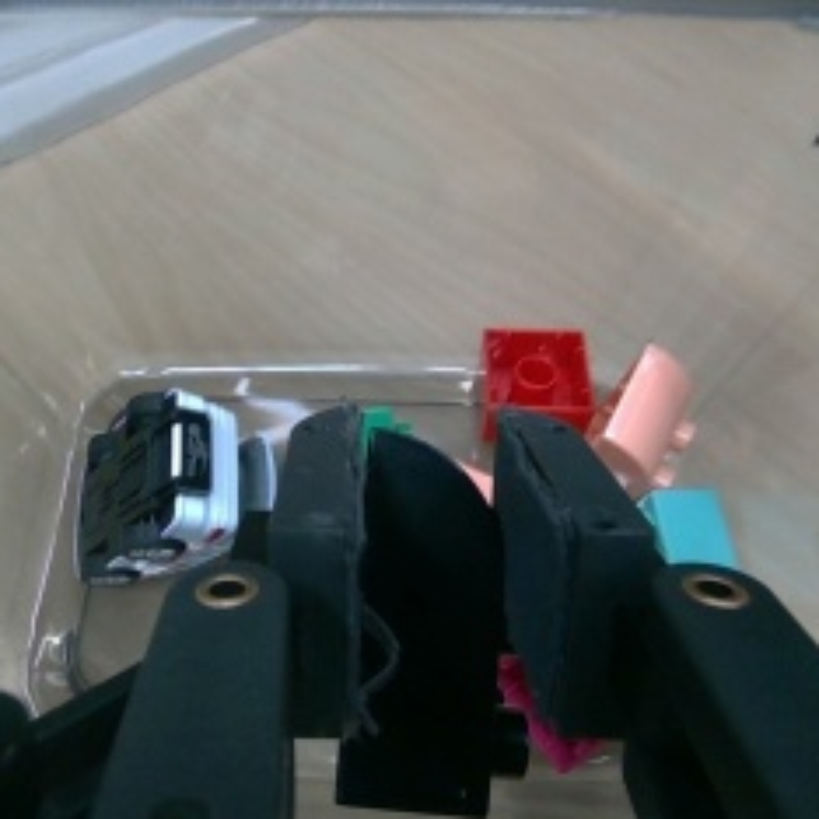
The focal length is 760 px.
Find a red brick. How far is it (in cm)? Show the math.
Location: (533, 376)
Endpoints: (481, 386), (593, 386)
Size in pixels = 593 - 481 = 112 px
True size ≈ 3.4 cm
Distance = focal length * true size / size in pixels = 760 * 3.4 / 112 = 23.1 cm
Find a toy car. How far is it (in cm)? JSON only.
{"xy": [155, 481], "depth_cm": 19.1}
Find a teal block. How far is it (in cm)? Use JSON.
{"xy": [691, 526], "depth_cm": 20.4}
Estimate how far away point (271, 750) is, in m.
0.05
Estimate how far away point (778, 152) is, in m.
0.31
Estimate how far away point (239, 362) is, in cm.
26.7
